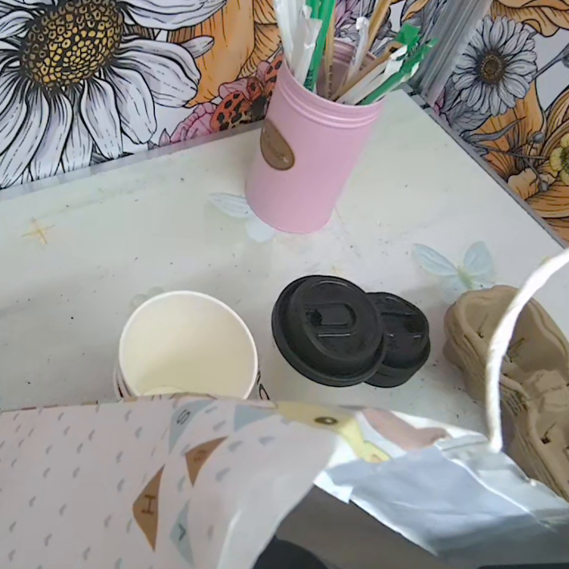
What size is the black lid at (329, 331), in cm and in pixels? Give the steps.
True size ≈ 8.2 cm
Edges: (272, 331), (383, 331)
Size in the image = 383 − 272 = 111 px
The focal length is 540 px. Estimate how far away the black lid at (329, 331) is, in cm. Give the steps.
Distance = focal length × true size ÷ size in the image = 540 × 8.2 ÷ 111 = 39.9 cm
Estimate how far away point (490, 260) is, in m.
0.65
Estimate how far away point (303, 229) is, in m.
0.61
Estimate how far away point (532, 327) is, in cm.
52.9
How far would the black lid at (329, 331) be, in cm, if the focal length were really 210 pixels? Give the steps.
Distance = focal length × true size ÷ size in the image = 210 × 8.2 ÷ 111 = 15.5 cm
